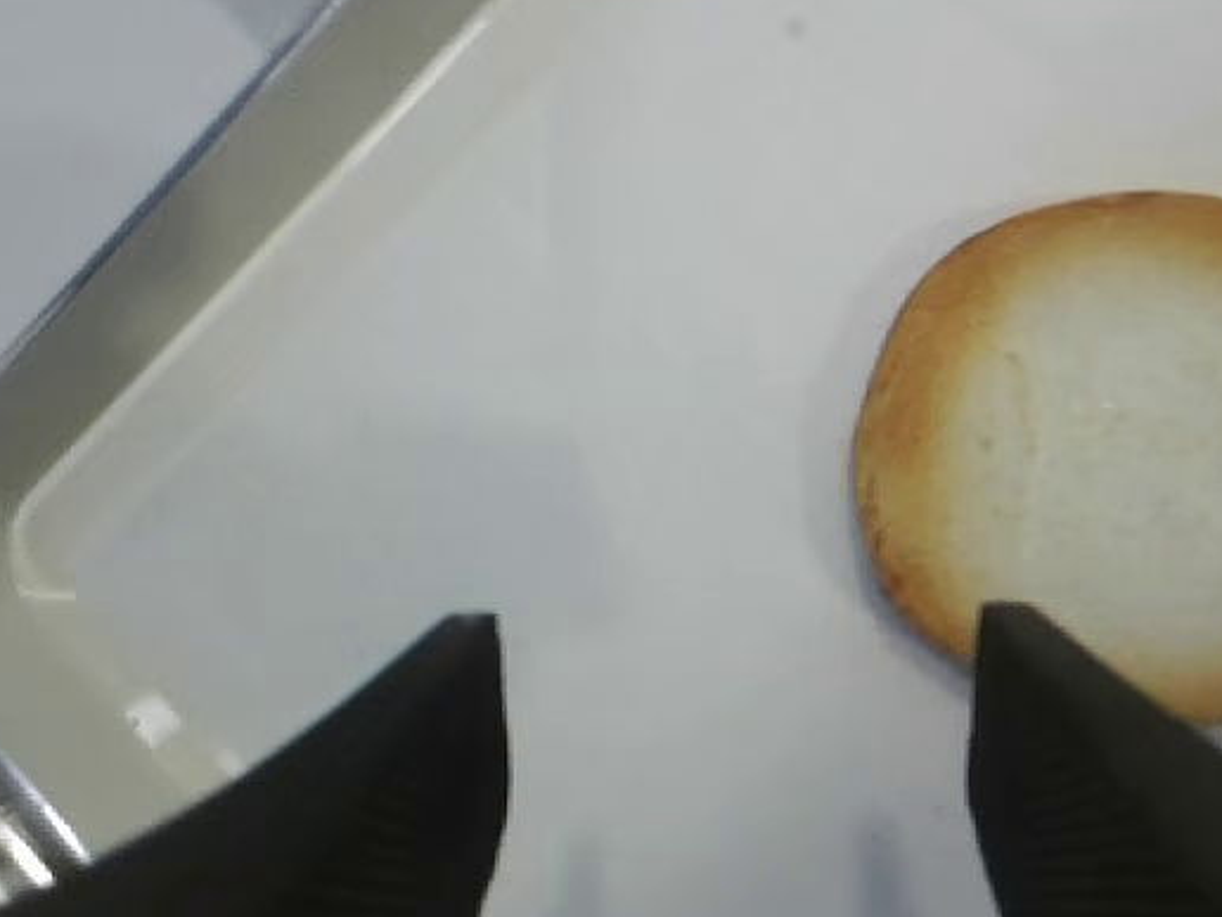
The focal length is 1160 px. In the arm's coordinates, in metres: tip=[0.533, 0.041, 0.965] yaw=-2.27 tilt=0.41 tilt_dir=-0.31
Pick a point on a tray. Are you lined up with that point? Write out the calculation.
Tray: pixel (526, 366)
Spot straight below the gripper: (812, 609)
Gap right in the image: about -0.058 m
Gap up in the image: about 0.049 m
Image right, in the arm's axes = (cos(yaw), sin(yaw)) = (cos(-2.27), sin(-2.27)) = (-0.644, -0.765)
Image up, in the arm's axes = (-sin(yaw), cos(yaw)) = (0.765, -0.644)
Move = gap right * image right + gap up * image up = -0.058 * (-0.644, -0.765) + 0.049 * (0.765, -0.644) = (0.075, 0.013) m
Goal = tip + move = (0.533, 0.041) + (0.075, 0.013) = (0.608, 0.054) m
Length of the move = sqrt(0.075^2 + 0.013^2) = 0.076 m
Lined up (within 0.02 m)? 0.076 >= 0.02, so no
